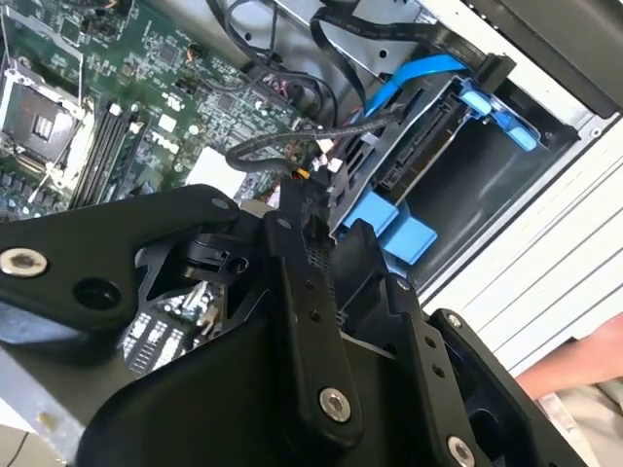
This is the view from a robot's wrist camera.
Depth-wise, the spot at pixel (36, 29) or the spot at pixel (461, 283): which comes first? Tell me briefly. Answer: the spot at pixel (36, 29)
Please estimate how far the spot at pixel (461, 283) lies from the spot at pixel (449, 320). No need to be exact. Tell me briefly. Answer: Somewhere around 34 centimeters.
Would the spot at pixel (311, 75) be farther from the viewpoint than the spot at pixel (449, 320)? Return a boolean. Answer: True
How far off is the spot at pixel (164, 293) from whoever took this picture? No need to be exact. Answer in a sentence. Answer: The spot at pixel (164, 293) sits about 10 centimeters away.
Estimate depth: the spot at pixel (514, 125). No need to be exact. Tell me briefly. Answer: Roughly 20 centimeters from the viewpoint.
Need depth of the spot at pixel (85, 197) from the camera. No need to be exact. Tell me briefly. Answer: 38 centimeters or so.
